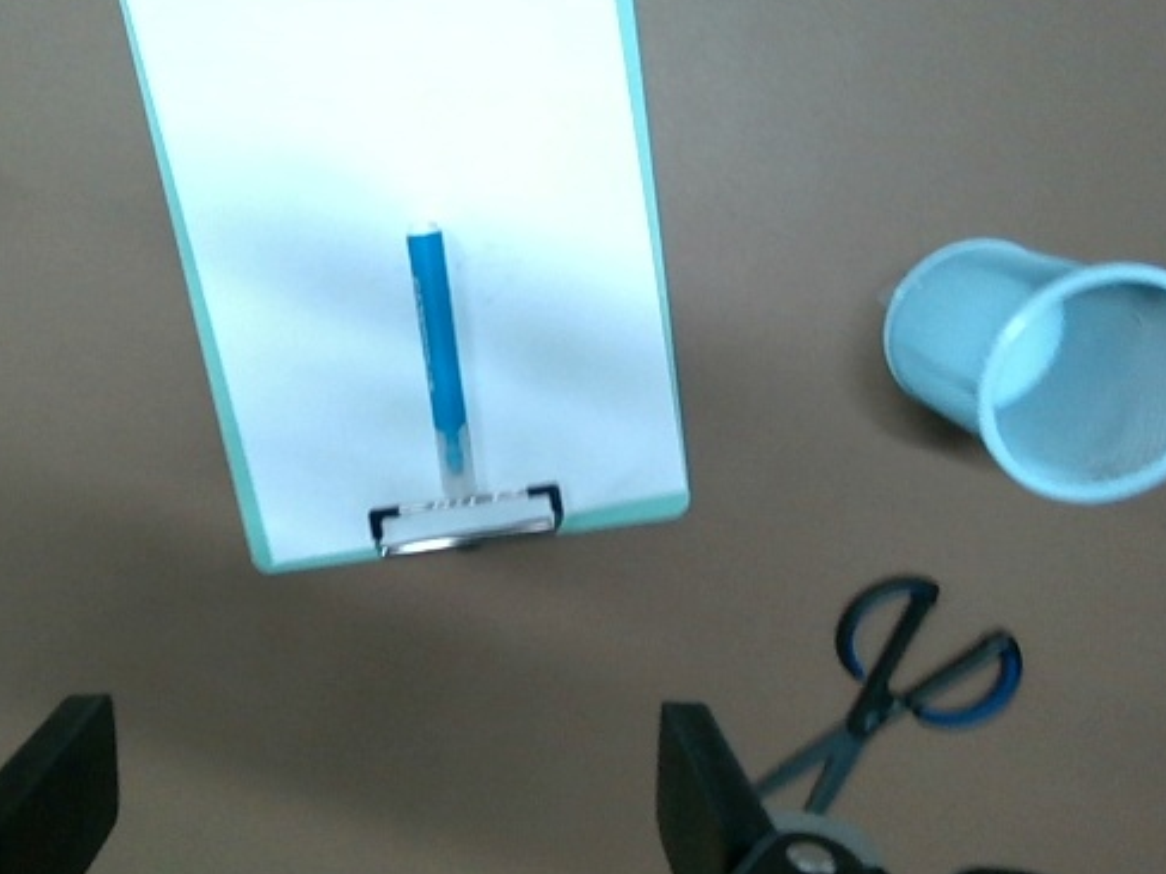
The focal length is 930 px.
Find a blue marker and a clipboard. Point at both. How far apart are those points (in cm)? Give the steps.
Blue marker: at (440, 333), depth ≈ 42.8 cm
Clipboard: at (404, 197), depth ≈ 42.4 cm
Difference across the image ≈ 6.4 cm
Depth difference = 42.8 - 42.4 = 0.4 cm
Straight-line distance = √(difference across the image² + depth difference²) = √(6.4² + 0.4²) = 6.4 cm
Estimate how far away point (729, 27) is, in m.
0.40
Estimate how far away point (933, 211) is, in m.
0.42
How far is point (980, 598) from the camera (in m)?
0.46
